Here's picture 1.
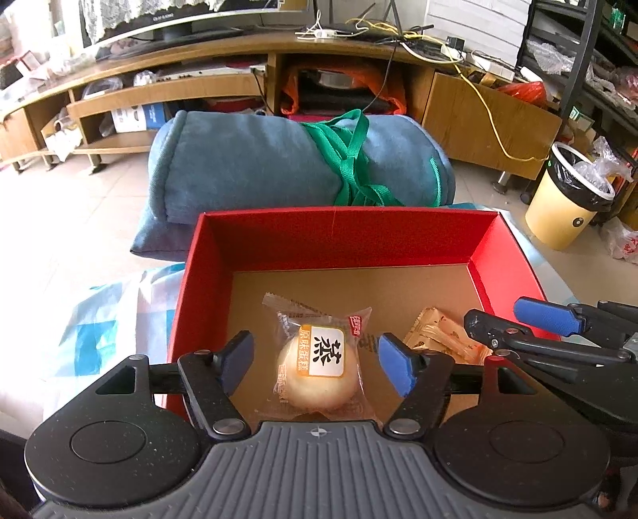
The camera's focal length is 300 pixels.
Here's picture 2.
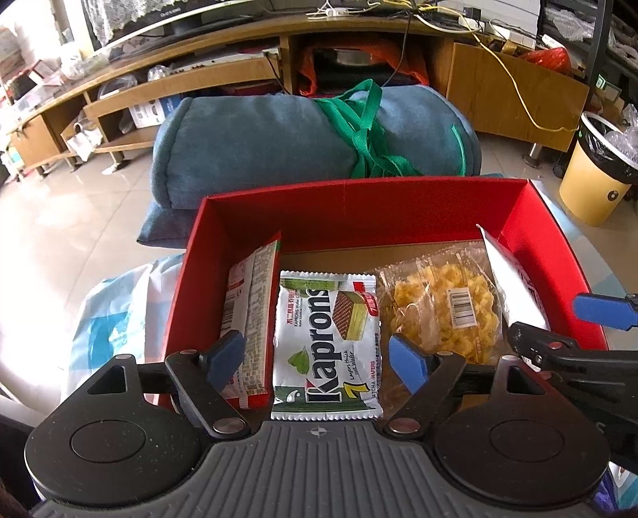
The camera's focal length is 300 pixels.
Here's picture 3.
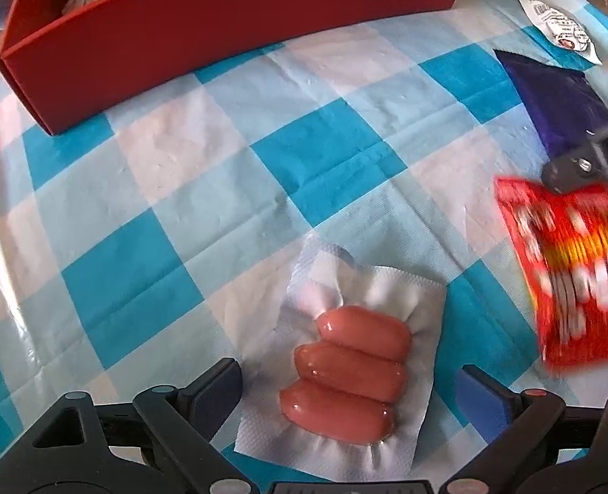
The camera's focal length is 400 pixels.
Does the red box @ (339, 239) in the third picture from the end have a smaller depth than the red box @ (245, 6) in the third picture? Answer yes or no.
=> no
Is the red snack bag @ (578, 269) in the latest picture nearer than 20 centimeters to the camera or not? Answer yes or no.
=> yes
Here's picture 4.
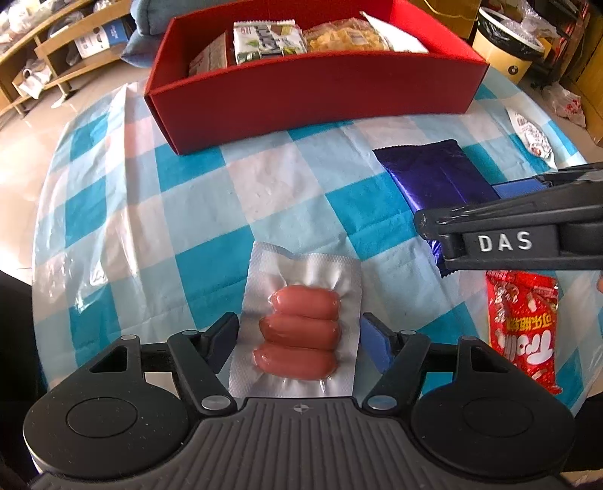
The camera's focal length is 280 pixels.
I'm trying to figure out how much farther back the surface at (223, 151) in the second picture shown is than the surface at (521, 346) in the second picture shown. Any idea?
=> approx. 11.0 centimeters
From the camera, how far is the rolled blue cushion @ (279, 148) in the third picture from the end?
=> approx. 24.9 centimeters
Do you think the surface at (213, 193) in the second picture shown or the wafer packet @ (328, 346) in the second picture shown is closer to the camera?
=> the wafer packet @ (328, 346) in the second picture shown
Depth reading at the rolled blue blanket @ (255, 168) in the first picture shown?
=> approx. 26.3 centimeters
